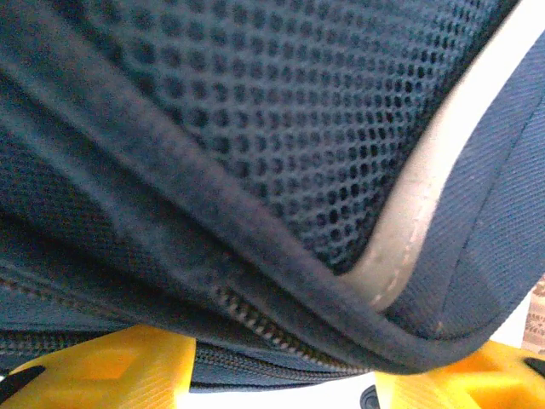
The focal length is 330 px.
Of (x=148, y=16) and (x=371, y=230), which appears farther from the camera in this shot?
(x=371, y=230)

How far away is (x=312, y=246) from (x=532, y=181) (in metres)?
0.054

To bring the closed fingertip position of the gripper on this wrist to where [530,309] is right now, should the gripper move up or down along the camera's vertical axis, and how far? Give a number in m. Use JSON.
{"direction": "down", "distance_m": 0.136}

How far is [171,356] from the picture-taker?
7.1 cm

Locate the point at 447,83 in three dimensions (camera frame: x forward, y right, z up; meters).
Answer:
(0.063, 0.033, 0.023)

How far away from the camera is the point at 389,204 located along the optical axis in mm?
63

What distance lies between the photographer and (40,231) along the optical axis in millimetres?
66

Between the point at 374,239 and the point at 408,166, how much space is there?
0.015m

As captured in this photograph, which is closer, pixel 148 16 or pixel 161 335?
pixel 148 16

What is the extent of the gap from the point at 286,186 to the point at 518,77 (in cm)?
5.1

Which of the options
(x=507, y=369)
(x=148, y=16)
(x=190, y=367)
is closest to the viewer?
(x=148, y=16)

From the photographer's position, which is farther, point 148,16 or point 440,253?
point 440,253

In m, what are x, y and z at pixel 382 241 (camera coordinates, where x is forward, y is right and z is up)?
(0.063, 0.020, -0.007)

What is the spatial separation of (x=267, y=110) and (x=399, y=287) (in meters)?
0.040

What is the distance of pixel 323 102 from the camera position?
0.055m

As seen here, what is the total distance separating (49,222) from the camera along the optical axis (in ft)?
0.214

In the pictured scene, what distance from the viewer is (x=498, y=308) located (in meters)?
0.075

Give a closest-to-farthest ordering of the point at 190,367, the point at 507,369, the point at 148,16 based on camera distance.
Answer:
the point at 148,16
the point at 507,369
the point at 190,367

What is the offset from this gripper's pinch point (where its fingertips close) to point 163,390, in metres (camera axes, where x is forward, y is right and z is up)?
(-0.027, -0.024, -0.003)

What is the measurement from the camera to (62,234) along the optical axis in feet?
0.220

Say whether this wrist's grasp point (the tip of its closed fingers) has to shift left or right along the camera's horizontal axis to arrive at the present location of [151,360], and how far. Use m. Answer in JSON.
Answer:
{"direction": "left", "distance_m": 0.027}

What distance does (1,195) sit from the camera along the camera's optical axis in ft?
0.198

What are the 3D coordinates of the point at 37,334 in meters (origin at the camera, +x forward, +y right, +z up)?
(0.091, -0.066, -0.036)

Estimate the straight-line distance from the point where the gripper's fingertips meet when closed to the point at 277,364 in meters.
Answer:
0.014

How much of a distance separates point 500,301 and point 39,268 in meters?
0.099

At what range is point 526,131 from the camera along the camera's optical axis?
69 mm

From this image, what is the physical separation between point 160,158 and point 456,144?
5.3 cm
